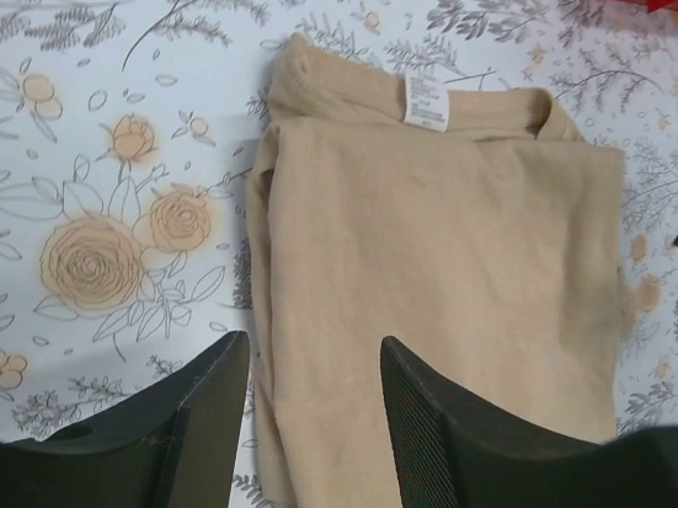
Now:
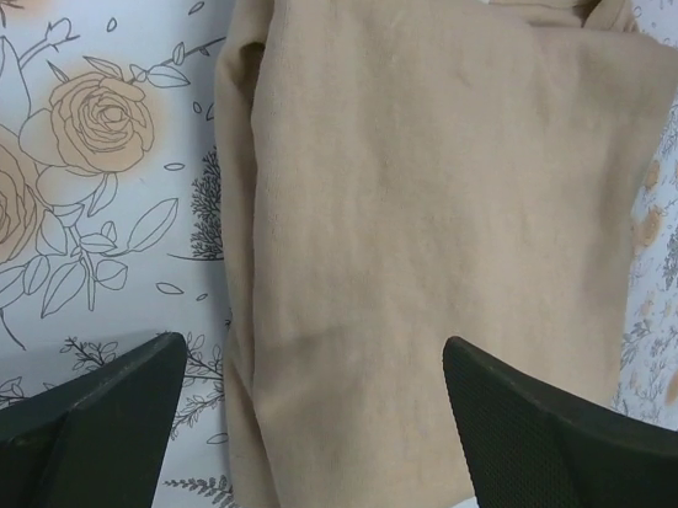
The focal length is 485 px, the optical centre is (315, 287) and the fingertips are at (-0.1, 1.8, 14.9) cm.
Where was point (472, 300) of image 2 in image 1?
[445, 340]
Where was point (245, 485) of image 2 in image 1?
[271, 483]
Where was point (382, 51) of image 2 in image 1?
[353, 168]
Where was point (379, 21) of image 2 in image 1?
[349, 150]
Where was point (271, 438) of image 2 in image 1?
[288, 441]
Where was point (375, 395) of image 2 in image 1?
[368, 411]
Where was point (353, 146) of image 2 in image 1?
[337, 229]
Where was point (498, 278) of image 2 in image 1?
[468, 324]
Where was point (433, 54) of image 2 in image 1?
[391, 167]
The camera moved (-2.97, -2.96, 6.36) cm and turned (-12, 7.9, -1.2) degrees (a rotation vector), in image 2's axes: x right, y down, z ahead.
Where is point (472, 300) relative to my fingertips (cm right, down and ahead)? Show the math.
Match in image 1: (445, 340)
Lens distortion: small
With the camera's turn undone = (445, 340) rotated by (12, -7.9, 1.2) degrees = (375, 240)
Disparity in x = 375 - 472 = -97 px
Pixels from centre = 375 - 315 = 60 px
Depth = (focal length * move right - pixels from centre * move ahead) / disparity = (485 * (-2.97) - 60 * 6.36) / (-97) = (-1440.45 - 381.6) / (-97) = -1822.05 / (-97) = 18.8 cm
Right of the camera = (x - centre x) * depth / focal length = (472 - 315) * 18.8 / 485 = 6.1 cm
Down from the camera = (y - centre y) * depth / focal length = (300 - 287) * 18.8 / 485 = 0.5 cm
Offset = (right, down, depth) - fingertips = (6.1, 0.5, 18.8) - (-0.1, 1.8, 14.9) = (6.2, -1.3, 3.9) cm
Between the fingers? no
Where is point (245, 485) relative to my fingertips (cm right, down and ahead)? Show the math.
Match in image 1: (271, 483)
Lens distortion: small
With the camera's turn undone = (271, 483) rotated by (12, -7.9, 1.2) degrees = (204, 374)
Disparity in y = 374 - 485 = -111 px
Pixels from centre = 374 - 287 = 87 px
Depth = (focal length * move down - pixels from centre * move ahead) / disparity = (485 * (-2.96) - 87 * 6.36) / (-111) = (-1435.6 - 553.32) / (-111) = -1988.92 / (-111) = 17.9 cm
Right of the camera = (x - centre x) * depth / focal length = (245 - 315) * 17.9 / 485 = -2.6 cm
Down from the camera = (y - centre y) * depth / focal length = (485 - 287) * 17.9 / 485 = 7.3 cm
Offset = (right, down, depth) - fingertips = (-2.6, 7.3, 17.9) - (-0.1, 1.8, 14.9) = (-2.5, 5.5, 3.0) cm
Between the fingers? no
